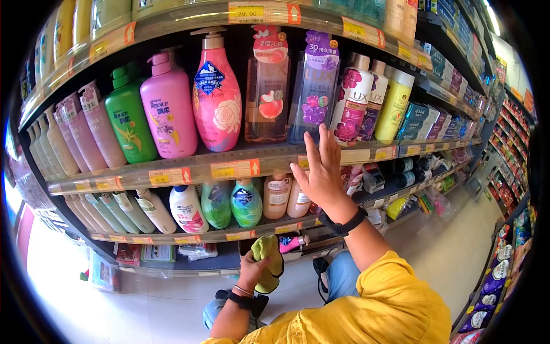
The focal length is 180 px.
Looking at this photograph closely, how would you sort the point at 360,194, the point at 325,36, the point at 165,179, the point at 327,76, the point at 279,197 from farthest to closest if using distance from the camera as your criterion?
the point at 360,194, the point at 279,197, the point at 165,179, the point at 327,76, the point at 325,36

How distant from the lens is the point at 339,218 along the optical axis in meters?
0.305

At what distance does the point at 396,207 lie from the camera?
0.820 meters

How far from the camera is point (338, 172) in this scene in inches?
12.90

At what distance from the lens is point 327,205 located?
1.024 feet

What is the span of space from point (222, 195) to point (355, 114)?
377mm

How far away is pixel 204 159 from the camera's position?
12.83 inches

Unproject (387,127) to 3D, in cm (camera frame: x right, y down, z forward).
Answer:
(30.7, -10.0, 39.4)

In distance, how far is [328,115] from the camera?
33.1 centimetres

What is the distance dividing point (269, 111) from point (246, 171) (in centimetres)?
12.3

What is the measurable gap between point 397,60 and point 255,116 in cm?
46.3

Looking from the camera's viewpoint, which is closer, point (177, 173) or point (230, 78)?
point (230, 78)

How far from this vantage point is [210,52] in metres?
0.223

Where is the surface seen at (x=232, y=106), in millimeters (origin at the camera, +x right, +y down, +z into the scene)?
(-70, -97, 280)

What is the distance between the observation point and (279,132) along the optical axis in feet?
1.244

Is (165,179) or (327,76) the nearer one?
(327,76)

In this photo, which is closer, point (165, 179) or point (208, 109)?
point (208, 109)

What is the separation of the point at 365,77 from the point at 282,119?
194 mm

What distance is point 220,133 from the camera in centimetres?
30.4

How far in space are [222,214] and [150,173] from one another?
245 mm

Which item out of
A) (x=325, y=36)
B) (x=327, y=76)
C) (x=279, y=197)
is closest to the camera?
(x=325, y=36)

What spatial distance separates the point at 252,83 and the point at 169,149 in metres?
0.196

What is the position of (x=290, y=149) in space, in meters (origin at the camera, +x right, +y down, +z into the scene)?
(0.034, -0.032, 0.363)
